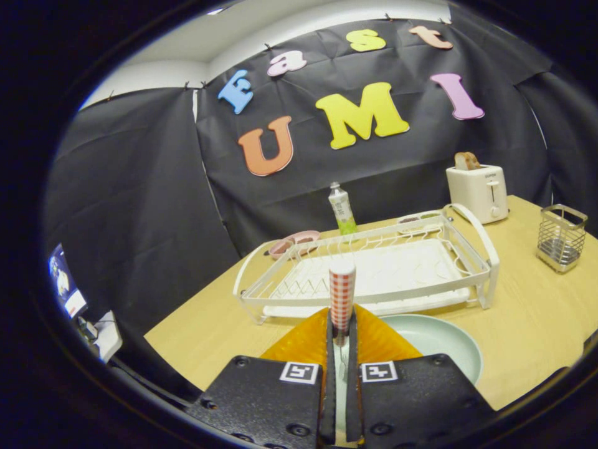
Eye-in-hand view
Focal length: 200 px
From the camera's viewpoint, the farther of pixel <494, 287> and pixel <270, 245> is pixel <270, 245>.
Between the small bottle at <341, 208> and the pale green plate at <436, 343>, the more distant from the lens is the small bottle.
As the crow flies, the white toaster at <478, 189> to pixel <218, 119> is fifty-one inches.
